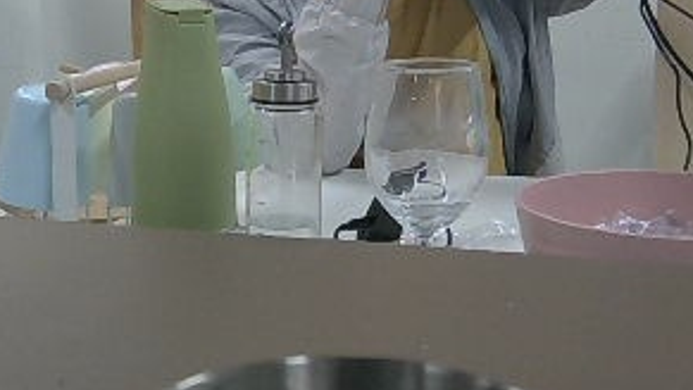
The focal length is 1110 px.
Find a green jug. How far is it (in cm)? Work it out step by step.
Location: (184, 143)
Opposite edges: (139, 112), (227, 112)
Size in pixels = 227 − 139 = 88 px
Real size ≈ 5.7 cm
Distance = focal length × real size ÷ size in pixels = 1110 × 5.7 ÷ 88 = 71.9 cm
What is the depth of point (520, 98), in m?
1.435
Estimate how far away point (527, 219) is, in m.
0.715
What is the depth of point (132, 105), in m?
0.827
